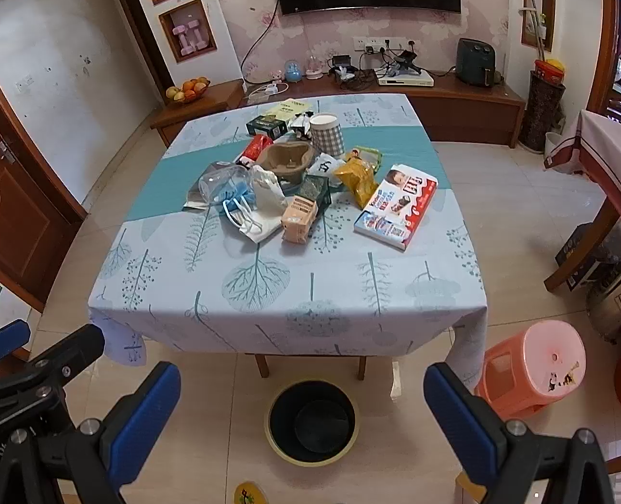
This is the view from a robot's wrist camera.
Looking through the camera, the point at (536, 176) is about 1.370 metres away.
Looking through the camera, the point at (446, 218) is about 0.421 metres away.
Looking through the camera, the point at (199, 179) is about 0.547 metres away.
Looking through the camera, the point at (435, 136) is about 1.604 metres away.
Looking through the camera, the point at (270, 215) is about 0.441 metres away.
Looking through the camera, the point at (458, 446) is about 0.078 metres away.
